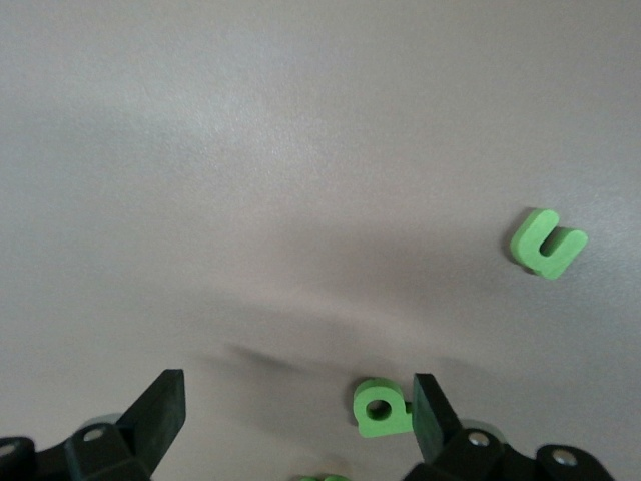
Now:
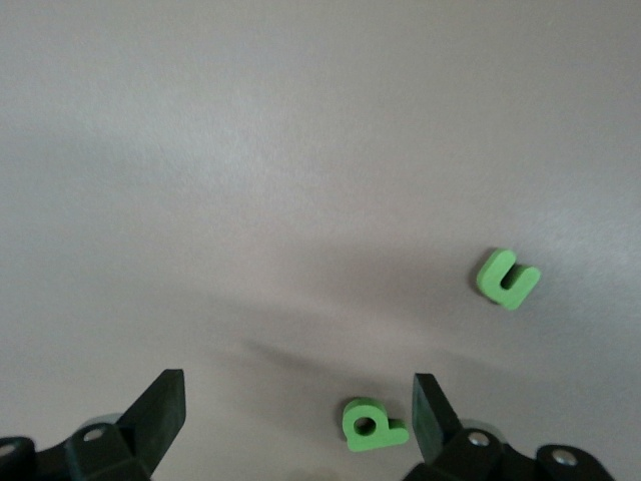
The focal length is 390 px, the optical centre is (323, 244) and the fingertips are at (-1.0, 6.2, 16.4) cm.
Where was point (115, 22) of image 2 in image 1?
out of view
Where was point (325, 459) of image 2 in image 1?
[333, 445]
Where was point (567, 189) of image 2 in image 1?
[623, 138]
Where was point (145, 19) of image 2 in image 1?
out of view
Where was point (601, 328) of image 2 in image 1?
out of view
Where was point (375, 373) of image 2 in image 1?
[390, 351]
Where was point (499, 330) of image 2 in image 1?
[534, 304]
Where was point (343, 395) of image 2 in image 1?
[353, 376]
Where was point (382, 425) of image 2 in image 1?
[398, 409]
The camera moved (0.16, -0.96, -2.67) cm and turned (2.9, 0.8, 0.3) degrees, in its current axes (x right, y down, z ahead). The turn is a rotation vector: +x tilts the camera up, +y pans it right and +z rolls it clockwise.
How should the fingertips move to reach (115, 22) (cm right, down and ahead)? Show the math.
Match in image 1: out of view, so can't triangulate
Depth by eye ≈ 20.3 cm
Right of the camera ≈ -11.0 cm
Down from the camera ≈ -11.7 cm
From the fingertips = (right, down, depth) - fingertips = (-11.0, -11.7, 20.3) - (-1.0, 6.2, 16.4) = (-10.0, -17.9, 3.9) cm
Between the fingers? no
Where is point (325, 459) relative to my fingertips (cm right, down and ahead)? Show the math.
Match in image 1: (333, 445)
Lens distortion: small, but the shift is too small to rely on once the turn is undone
Depth by eye ≈ 21.2 cm
Right of the camera = (x - centre x) × depth / focal length = (325 - 323) × 21.2 / 390 = 0.1 cm
Down from the camera = (y - centre y) × depth / focal length = (459 - 244) × 21.2 / 390 = 11.7 cm
From the fingertips = (right, down, depth) - fingertips = (0.1, 11.7, 21.2) - (-1.0, 6.2, 16.4) = (1.1, 5.5, 4.8) cm
Between the fingers? no
